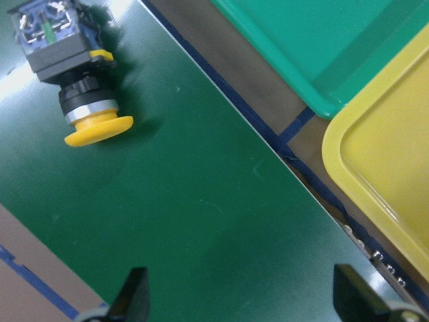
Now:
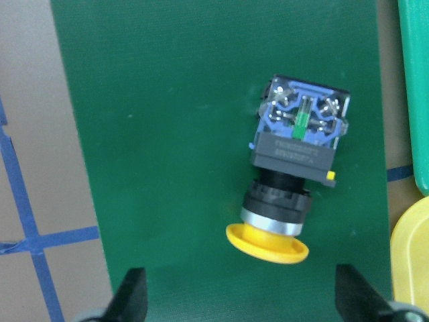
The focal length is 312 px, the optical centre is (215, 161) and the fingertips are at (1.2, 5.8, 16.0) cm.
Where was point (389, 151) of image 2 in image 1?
[284, 108]
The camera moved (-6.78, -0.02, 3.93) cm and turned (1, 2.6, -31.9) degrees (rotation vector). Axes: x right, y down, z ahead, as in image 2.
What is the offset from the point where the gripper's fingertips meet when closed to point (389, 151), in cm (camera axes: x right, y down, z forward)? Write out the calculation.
In image 1: (284, 108)
Lens distortion: small
Without the rotation = (284, 108) rotated by (-1, -2.6, 31.9) degrees = (286, 154)
Shift in x = 286 - 389 = -103 px
Pixels from centre = 286 - 215 = 71 px
Depth = (focal length * move right - pixels from centre * move ahead) / shift = (312 * (-6.78) - 71 * 3.93) / (-103) = (-2115.36 - 279.03) / (-103) = -2394.39 / (-103) = 23.2 cm
Right of the camera = (x - centre x) * depth / focal length = (389 - 215) * 23.2 / 312 = 12.9 cm
Down from the camera = (y - centre y) * depth / focal length = (151 - 161) * 23.2 / 312 = -0.7 cm
Offset = (right, down, depth) - fingertips = (12.9, -0.7, 23.2) - (1.2, 5.8, 16.0) = (11.7, -6.5, 7.2) cm
Between the fingers? no
